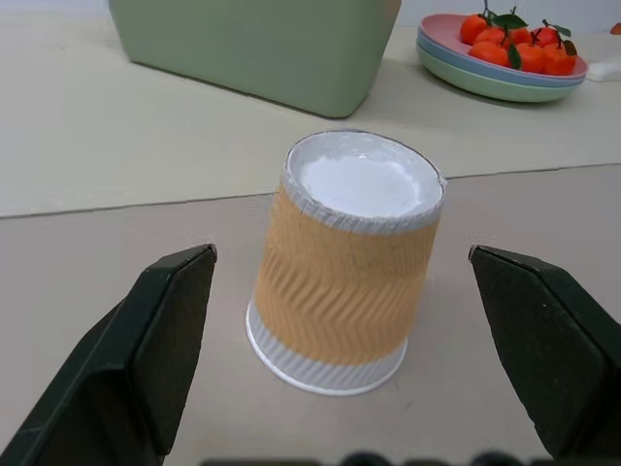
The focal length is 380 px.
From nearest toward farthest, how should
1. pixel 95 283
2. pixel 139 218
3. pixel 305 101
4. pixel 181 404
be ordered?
1. pixel 181 404
2. pixel 95 283
3. pixel 139 218
4. pixel 305 101

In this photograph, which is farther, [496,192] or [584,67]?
[584,67]

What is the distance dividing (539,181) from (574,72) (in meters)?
0.235

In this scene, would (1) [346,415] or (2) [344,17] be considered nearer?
(1) [346,415]

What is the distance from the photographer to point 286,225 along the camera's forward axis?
0.127m

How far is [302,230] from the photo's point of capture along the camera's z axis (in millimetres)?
122

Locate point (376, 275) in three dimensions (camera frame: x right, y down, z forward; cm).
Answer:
(2.2, 1.4, 12.7)

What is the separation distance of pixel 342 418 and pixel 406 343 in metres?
0.045

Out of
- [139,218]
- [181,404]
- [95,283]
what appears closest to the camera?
[181,404]

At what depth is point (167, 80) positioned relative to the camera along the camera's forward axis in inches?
14.72

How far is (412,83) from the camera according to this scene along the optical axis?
43.2 cm

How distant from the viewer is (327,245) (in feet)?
0.395

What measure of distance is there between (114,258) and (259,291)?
92mm

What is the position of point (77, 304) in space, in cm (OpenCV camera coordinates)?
(-10.8, 3.3, 17.5)

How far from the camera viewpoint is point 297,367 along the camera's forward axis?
15.6 centimetres

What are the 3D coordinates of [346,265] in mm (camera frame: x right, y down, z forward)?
(12, 10, 124)

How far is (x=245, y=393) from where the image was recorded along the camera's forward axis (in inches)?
6.00

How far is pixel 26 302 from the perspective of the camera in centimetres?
17.4

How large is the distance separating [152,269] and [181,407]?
2.8cm

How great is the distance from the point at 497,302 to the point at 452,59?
390 mm

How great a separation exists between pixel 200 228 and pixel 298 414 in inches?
4.67

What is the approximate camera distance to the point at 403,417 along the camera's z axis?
150mm

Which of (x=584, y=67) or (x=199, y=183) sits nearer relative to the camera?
(x=199, y=183)
